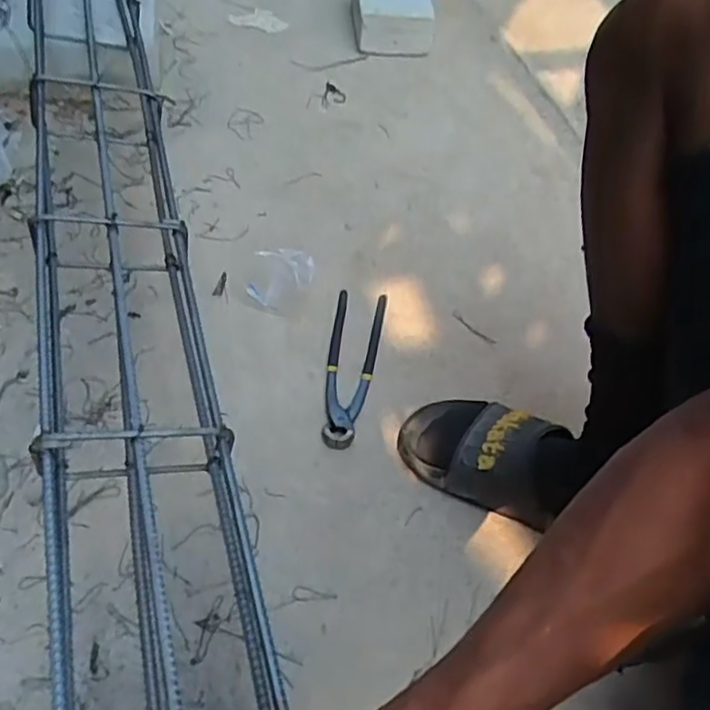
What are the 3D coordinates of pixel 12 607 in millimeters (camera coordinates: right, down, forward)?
(-278, 205, 549)

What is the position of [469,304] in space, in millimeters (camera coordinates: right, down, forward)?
(135, -59, 807)

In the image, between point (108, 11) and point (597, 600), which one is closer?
point (597, 600)

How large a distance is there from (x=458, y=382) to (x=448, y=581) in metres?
0.214

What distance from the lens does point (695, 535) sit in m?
0.316

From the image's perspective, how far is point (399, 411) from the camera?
2.290ft

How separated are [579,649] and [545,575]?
36mm

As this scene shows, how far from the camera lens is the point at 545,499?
60.3 centimetres

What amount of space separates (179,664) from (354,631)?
0.462 ft

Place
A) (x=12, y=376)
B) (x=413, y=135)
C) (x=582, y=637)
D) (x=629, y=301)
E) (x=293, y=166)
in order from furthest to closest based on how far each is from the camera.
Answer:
(x=413, y=135), (x=293, y=166), (x=12, y=376), (x=629, y=301), (x=582, y=637)

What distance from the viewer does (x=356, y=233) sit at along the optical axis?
87.2 centimetres

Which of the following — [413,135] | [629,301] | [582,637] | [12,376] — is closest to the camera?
[582,637]

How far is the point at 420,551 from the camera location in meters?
0.614

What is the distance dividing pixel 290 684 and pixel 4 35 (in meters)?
0.968

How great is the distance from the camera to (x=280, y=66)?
43.46 inches

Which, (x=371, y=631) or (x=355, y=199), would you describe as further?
(x=355, y=199)

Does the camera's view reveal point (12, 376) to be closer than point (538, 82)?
Yes

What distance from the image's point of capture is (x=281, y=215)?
0.893 metres

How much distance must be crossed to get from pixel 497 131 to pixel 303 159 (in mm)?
301

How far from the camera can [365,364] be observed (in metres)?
0.731

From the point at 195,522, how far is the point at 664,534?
1.351ft

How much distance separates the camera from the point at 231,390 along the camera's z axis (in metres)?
0.706

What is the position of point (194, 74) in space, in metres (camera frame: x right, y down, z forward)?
(-0.247, -0.431, 1.060)
